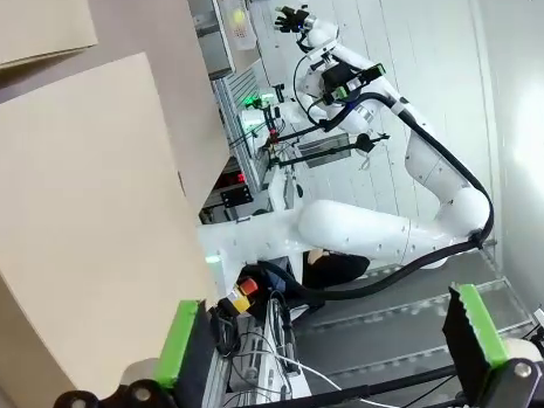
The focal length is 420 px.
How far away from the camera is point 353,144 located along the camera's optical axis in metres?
2.394

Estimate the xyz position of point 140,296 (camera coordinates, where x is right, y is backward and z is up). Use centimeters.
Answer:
(-10.9, -33.6, -7.6)

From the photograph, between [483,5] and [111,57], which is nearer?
[111,57]

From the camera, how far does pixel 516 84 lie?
259.6cm

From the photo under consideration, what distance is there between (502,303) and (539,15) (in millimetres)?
2427

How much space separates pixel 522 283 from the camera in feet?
10.086

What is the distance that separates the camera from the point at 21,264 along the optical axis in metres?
0.213

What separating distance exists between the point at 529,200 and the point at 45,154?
3272 mm

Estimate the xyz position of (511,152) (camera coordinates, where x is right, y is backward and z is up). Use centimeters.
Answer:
(185.3, -291.1, 39.6)

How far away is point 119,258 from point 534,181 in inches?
122.30

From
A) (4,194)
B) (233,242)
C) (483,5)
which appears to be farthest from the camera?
(483,5)

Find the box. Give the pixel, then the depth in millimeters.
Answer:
(52, 225), 246 millimeters

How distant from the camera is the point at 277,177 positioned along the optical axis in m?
2.430

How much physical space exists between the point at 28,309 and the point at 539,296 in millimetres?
3481

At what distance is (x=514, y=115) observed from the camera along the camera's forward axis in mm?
2757

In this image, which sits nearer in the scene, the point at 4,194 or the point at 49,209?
the point at 4,194

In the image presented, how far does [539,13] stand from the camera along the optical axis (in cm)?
204.4

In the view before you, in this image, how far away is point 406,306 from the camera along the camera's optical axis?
3.642 metres
